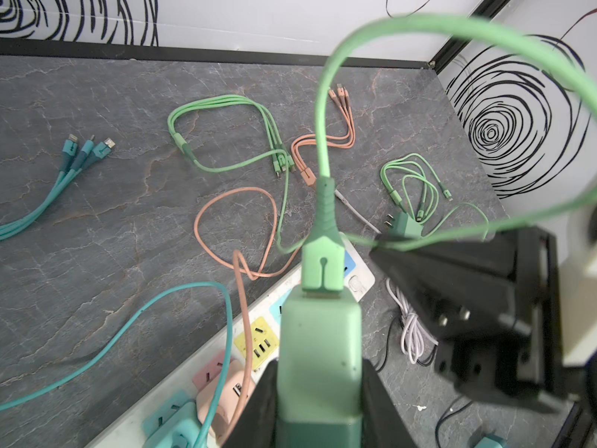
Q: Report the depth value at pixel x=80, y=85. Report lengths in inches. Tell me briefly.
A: The scene depth at pixel x=80, y=85 is 11.6 inches.
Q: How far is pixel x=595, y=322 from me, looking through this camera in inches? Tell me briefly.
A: The camera sees pixel x=595, y=322 at a depth of 3.7 inches.
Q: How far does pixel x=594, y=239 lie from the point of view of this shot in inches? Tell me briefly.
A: Looking through the camera, pixel x=594, y=239 is about 3.7 inches away.
